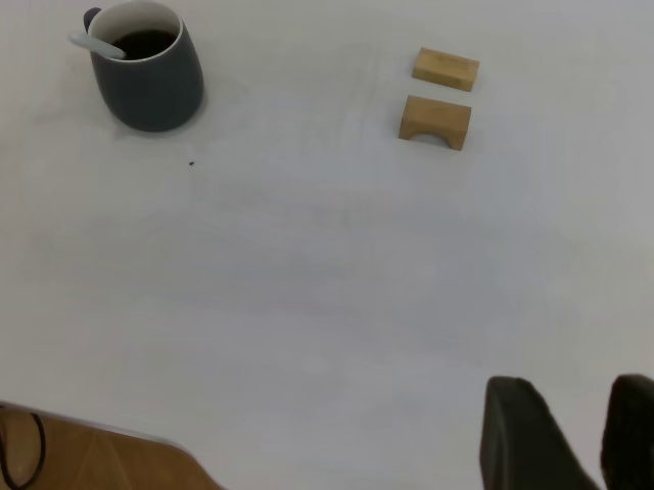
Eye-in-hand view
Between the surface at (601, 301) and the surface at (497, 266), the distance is 85mm.
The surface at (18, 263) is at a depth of 512mm.
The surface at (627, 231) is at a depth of 540mm.
